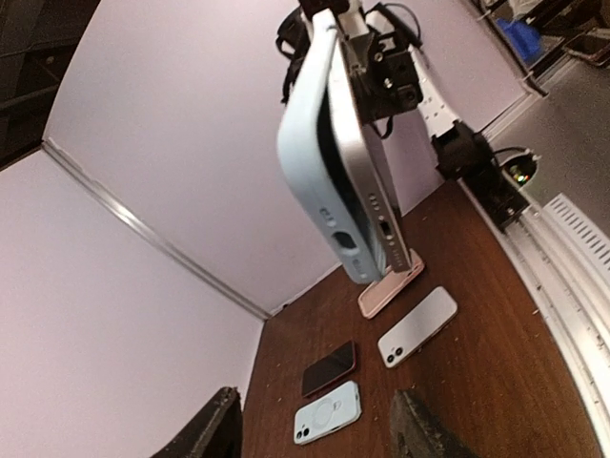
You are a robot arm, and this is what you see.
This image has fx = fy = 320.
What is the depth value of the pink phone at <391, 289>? 59.0 cm.
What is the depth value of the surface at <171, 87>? 66.8 cm.
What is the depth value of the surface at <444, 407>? 34.9 cm.
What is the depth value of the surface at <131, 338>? 68.4 cm.
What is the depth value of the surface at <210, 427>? 6.7 cm.
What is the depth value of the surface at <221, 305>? 95.9 cm.
